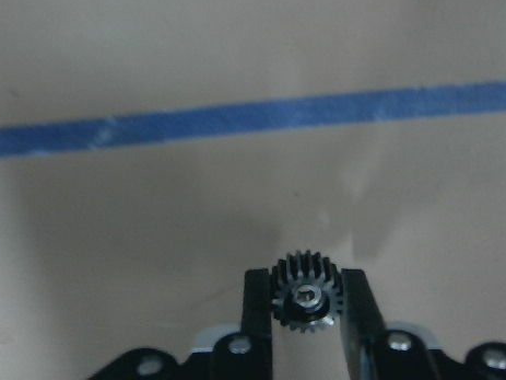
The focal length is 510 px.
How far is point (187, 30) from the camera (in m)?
0.173
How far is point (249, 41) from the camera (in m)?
0.173
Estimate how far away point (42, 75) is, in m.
0.175
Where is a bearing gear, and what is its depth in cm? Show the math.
Position in the image: (307, 284)
Edge pixels: (272, 291), (341, 291)
Size in the image = 341 - 272 = 69 px
Physical size ~ 2.0 cm
Distance = focal length * physical size / size in the image = 510 * 2.0 / 69 = 14.8 cm
